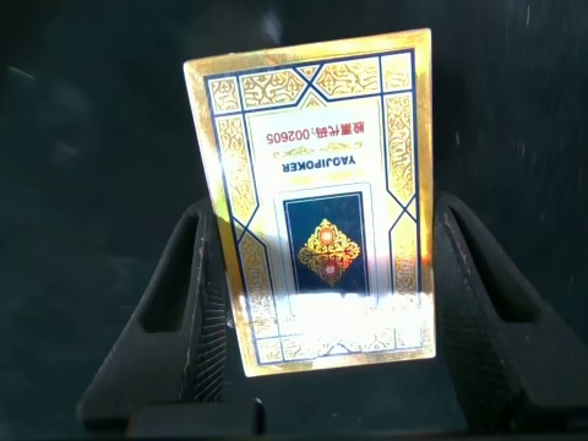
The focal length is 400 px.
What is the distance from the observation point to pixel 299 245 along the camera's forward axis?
0.11m

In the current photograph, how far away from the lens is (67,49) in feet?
0.50

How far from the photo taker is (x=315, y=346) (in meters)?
0.12

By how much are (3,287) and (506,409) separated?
20.4 centimetres

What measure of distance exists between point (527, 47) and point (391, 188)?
91mm

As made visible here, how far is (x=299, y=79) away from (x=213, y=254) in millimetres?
47

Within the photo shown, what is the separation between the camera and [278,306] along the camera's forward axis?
0.371 feet

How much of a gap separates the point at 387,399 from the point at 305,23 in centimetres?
16.1

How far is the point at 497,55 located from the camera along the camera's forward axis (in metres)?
0.14

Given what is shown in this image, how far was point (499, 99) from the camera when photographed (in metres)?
0.15

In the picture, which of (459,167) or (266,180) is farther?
(459,167)

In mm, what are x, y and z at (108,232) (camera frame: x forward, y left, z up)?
(170, 80, -5)

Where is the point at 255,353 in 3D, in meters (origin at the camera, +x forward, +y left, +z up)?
(0.119, 0.012, -0.040)

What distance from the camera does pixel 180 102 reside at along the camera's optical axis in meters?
0.15

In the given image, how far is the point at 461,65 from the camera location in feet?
0.48

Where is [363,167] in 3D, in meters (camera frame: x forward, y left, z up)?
(0.100, -0.018, 0.013)

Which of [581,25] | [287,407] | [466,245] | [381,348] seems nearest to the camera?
[466,245]

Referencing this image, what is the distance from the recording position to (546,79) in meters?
0.14

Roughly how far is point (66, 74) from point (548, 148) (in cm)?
18.9

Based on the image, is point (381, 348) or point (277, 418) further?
point (277, 418)

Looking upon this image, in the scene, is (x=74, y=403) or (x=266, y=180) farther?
(x=74, y=403)

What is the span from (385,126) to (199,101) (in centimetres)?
4.6

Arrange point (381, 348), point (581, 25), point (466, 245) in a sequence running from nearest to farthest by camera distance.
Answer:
1. point (466, 245)
2. point (381, 348)
3. point (581, 25)
